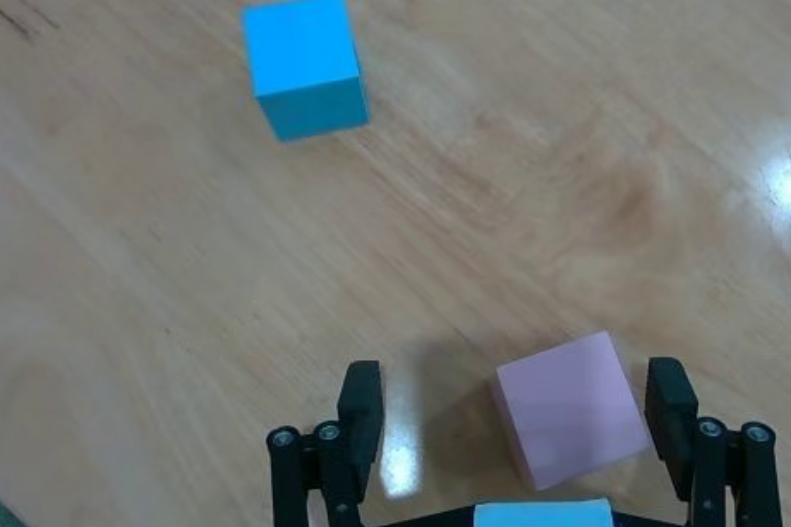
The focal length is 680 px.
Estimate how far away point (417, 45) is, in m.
0.230
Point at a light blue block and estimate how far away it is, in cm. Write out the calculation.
Location: (302, 57)
Opposite edges: (292, 1), (316, 132)
Size in the image = sqrt((316 - 292)^2 + (132 - 1)^2) = 133 px
Physical size ≈ 4.0 cm
Depth = focal length * physical size / size in the image = 680 * 4.0 / 133 = 20.5 cm
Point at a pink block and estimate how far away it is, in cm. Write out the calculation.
Location: (567, 404)
Opposite edges: (546, 351), (590, 470)
Size in the image = sqrt((590 - 546)^2 + (470 - 351)^2) = 127 px
Physical size ≈ 3.0 cm
Depth = focal length * physical size / size in the image = 680 * 3.0 / 127 = 16.1 cm
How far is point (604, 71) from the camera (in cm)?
22.9
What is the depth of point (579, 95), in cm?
22.6
